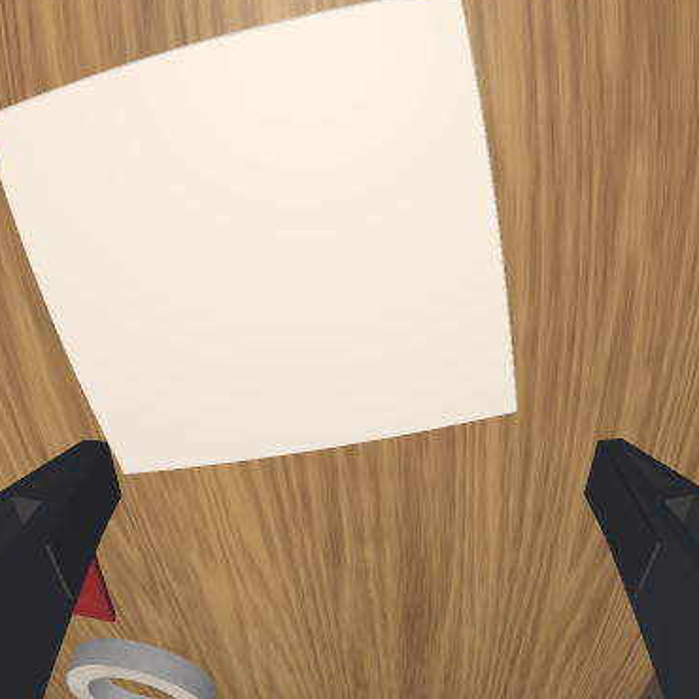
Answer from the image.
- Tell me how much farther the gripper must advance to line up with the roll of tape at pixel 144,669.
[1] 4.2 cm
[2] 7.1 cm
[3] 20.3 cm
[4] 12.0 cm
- 4
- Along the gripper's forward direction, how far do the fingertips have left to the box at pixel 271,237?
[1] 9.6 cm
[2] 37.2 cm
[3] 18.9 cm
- 1
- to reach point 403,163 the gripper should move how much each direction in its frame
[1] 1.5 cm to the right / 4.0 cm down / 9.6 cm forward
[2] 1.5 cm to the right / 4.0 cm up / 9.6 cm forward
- 2
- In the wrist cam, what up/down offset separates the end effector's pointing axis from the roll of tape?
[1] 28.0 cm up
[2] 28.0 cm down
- 2
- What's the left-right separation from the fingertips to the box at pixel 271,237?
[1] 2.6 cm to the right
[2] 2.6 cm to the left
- 2
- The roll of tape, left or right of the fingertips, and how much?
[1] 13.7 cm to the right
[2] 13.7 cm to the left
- 2
